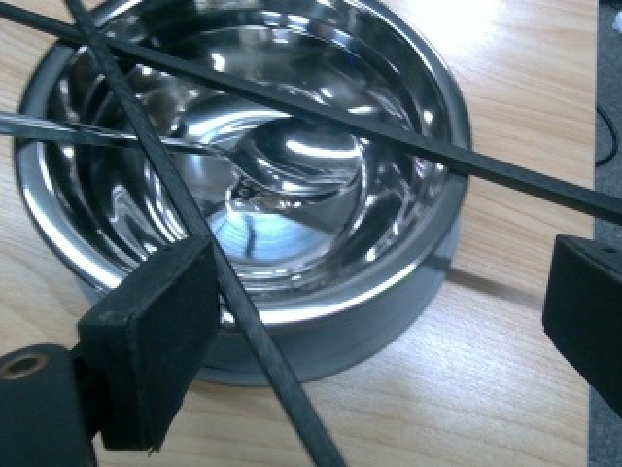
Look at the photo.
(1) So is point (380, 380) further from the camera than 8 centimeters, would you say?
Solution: yes
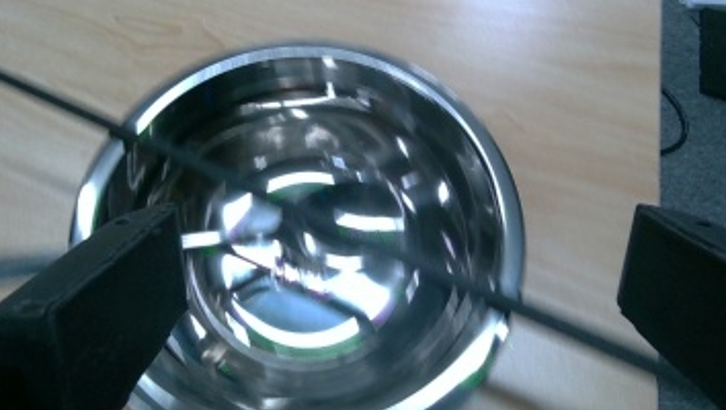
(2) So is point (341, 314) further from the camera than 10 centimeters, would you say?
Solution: yes
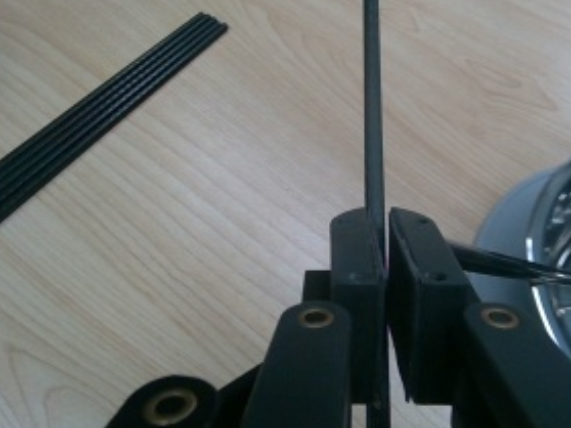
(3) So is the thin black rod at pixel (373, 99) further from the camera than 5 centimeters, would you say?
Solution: yes
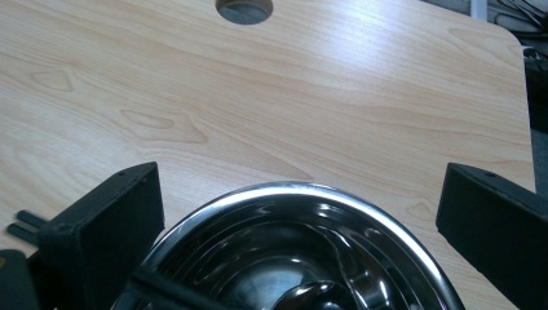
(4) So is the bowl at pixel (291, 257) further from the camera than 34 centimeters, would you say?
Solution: no
